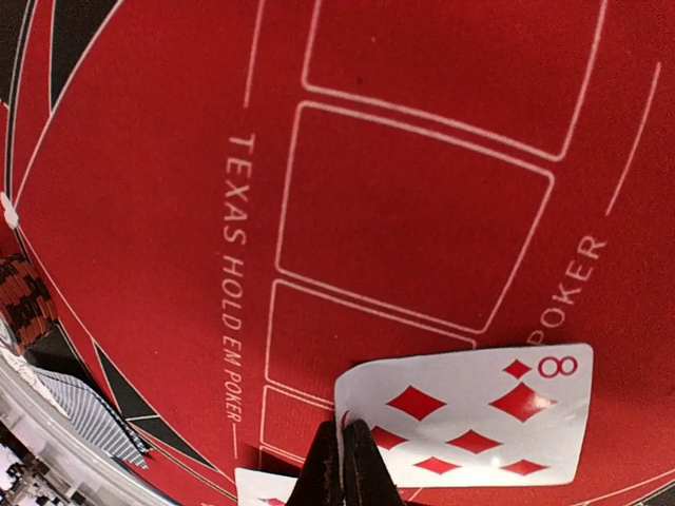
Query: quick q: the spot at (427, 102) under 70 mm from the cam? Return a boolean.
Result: true
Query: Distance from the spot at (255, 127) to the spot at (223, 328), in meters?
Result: ~0.052 m
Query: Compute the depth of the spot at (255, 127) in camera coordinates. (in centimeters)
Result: ~6.2 cm
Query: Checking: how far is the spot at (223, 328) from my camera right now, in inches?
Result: ~3.5 in
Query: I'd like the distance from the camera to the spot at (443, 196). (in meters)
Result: ~0.059 m
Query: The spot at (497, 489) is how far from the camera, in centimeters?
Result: ~9.2 cm
